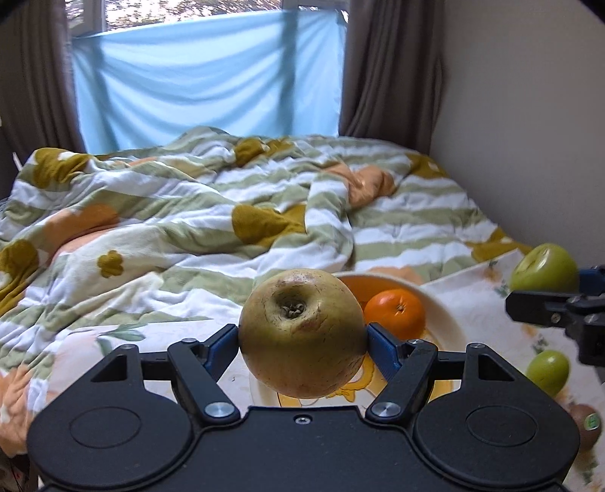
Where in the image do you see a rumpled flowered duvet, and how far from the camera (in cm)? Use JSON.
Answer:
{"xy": [189, 212], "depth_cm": 64.0}

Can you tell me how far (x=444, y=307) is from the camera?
247mm

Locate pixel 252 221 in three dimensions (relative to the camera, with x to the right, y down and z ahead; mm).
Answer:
(-112, -95, 609)

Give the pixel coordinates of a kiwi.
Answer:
[586, 420]

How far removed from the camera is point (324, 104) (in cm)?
124.8

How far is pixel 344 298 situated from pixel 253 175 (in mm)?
803

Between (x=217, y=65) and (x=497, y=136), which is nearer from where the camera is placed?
(x=497, y=136)

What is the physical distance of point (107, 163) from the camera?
2.265 feet

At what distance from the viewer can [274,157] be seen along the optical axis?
0.912 meters

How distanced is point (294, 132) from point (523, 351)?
135.1cm

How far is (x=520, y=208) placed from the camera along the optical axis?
742 millimetres

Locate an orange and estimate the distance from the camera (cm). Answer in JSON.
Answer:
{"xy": [395, 313], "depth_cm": 22.4}

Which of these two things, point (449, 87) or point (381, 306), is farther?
point (449, 87)

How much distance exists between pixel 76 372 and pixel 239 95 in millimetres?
1286

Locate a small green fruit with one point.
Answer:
[548,372]

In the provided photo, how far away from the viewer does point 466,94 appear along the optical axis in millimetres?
846

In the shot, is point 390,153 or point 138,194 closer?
point 138,194

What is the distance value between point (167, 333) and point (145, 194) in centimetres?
57.2

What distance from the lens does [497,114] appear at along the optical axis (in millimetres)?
729

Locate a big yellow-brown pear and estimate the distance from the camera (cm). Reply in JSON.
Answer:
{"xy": [303, 333], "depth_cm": 11.3}

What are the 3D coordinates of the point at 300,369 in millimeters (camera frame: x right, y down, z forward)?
(-1, 44, 112)

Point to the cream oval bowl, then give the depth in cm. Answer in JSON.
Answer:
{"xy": [446, 322], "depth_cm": 24.3}

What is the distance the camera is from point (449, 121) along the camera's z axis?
1.000 m
